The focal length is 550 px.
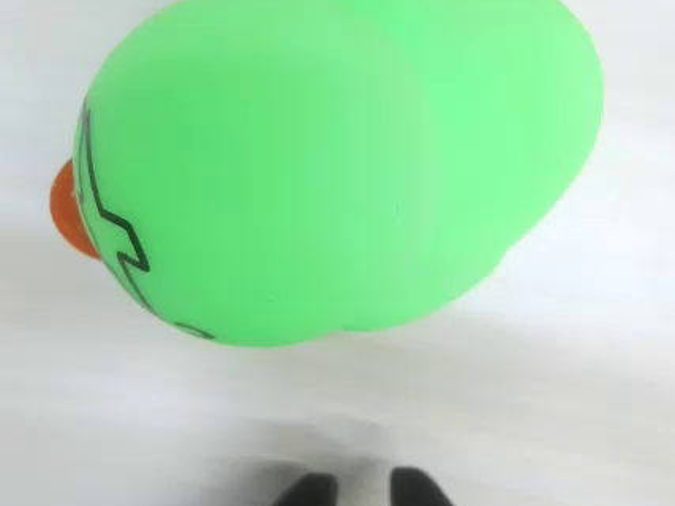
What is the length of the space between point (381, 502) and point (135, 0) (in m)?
0.117

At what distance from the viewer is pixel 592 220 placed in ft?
0.406

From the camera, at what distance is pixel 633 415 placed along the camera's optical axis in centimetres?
12.0

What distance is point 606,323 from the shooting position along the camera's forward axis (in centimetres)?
12.2

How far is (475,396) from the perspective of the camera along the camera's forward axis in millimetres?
117

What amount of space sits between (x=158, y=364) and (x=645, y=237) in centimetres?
10.6

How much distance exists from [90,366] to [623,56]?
13.0 centimetres

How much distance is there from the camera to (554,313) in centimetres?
12.1

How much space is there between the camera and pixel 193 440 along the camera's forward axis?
10.9 cm

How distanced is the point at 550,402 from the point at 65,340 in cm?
10.3

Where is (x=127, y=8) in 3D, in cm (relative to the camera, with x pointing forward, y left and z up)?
(11.7, 4.4, 5.0)

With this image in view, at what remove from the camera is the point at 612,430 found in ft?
0.392

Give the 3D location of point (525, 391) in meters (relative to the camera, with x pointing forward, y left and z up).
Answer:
(0.118, -0.040, -0.029)

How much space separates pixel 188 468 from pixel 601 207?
0.103 meters

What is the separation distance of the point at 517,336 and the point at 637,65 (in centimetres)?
6.3

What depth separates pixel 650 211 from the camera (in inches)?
4.94

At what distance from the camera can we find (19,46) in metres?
0.113

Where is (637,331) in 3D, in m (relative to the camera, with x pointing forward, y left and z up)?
(0.122, -0.063, -0.017)
